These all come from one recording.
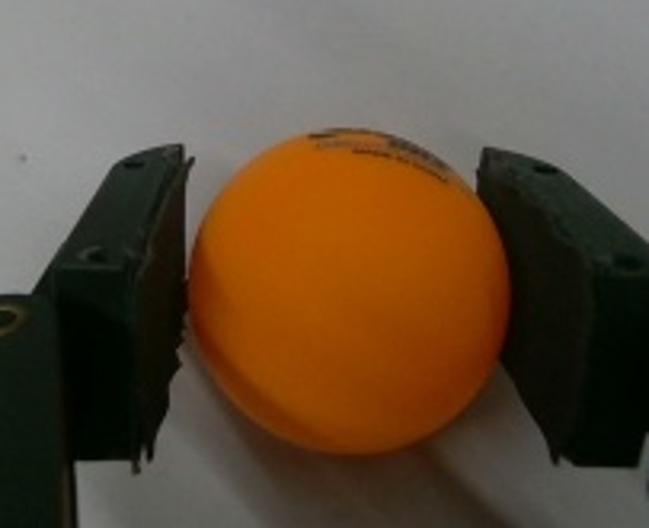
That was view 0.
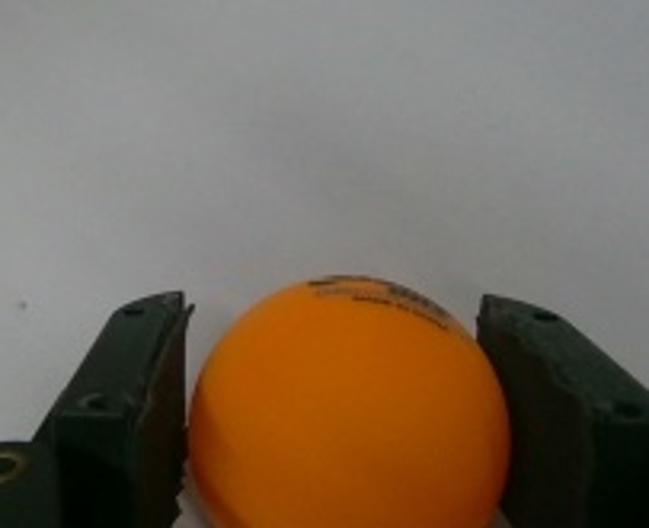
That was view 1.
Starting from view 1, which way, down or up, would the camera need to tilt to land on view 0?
down
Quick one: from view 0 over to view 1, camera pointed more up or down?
up
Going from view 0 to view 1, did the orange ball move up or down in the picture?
down
